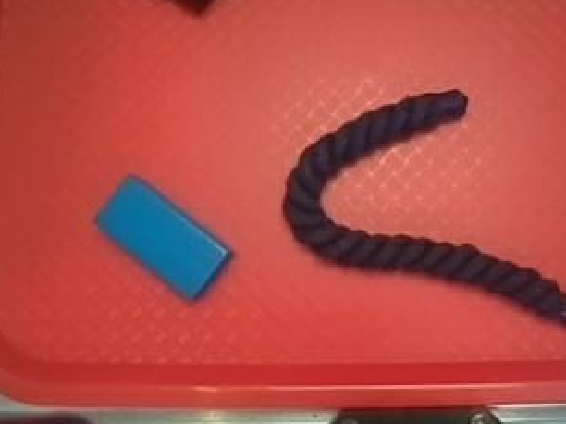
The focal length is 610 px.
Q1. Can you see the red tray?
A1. Yes

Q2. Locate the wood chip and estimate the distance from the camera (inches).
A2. I don't see any wood chip in this image.

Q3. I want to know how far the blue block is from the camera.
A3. The camera is 11 inches from the blue block.

